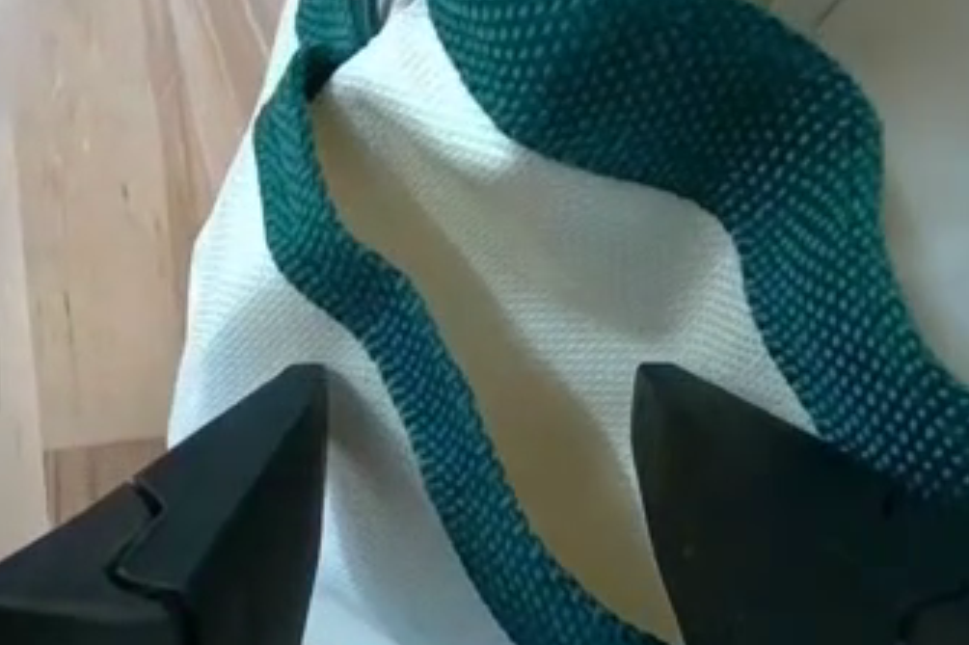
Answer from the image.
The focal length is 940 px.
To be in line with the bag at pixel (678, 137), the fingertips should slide 16 millimetres to the right.
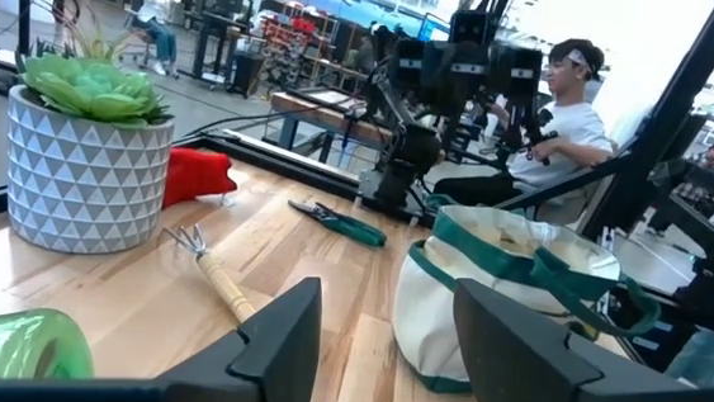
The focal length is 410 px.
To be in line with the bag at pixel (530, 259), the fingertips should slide 124 millimetres to the right.
